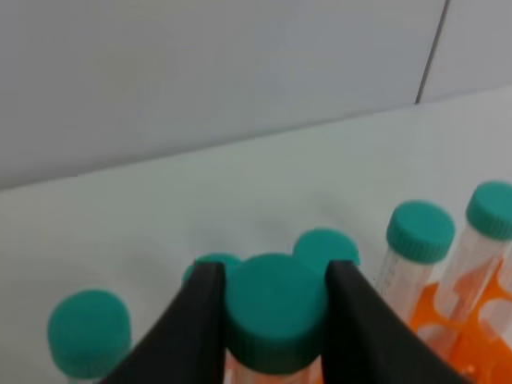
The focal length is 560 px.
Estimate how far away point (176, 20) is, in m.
0.346
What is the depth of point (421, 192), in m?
0.400
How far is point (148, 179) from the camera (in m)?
0.389
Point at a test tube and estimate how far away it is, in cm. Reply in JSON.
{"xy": [500, 208], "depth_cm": 20.0}
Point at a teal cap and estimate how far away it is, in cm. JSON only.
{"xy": [90, 330], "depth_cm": 15.1}
